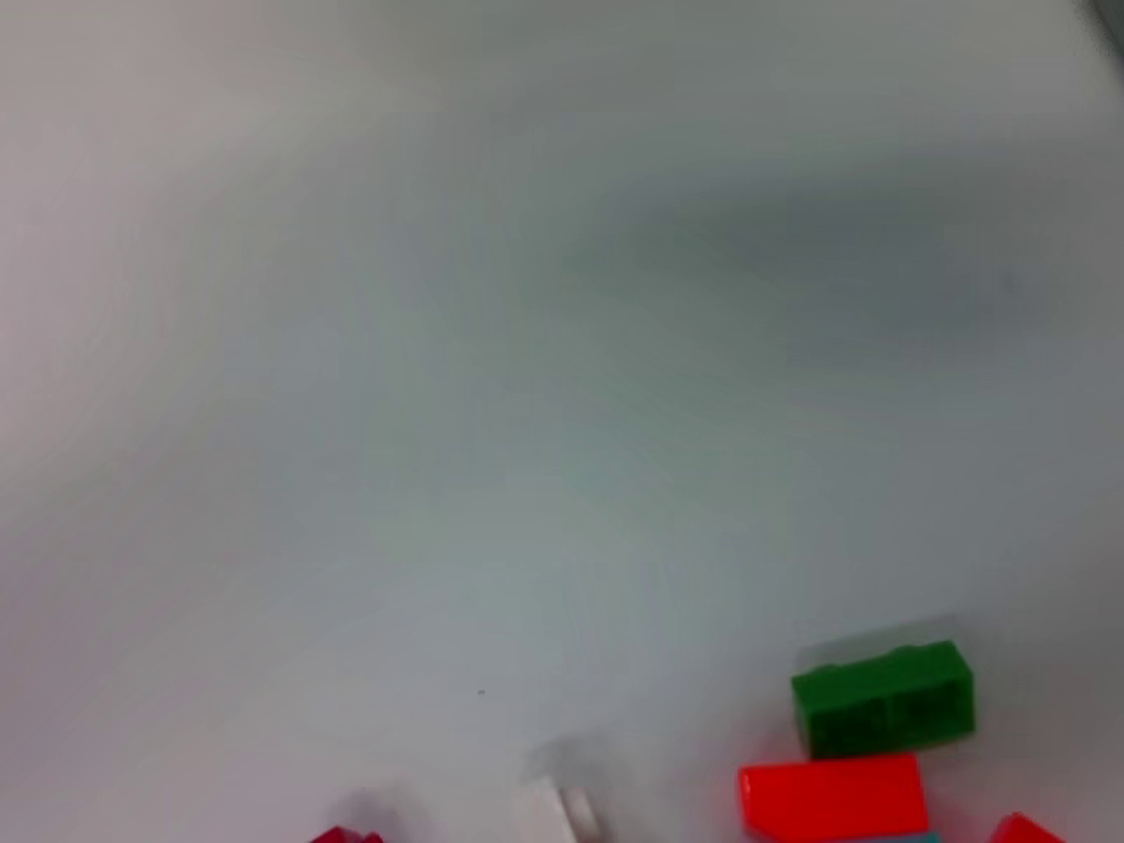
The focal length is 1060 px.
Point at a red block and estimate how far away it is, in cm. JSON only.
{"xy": [856, 798], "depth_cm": 18.7}
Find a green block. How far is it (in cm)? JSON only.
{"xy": [907, 698], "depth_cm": 19.6}
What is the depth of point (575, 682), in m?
0.21
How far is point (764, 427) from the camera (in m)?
0.24
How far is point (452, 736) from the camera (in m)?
0.21
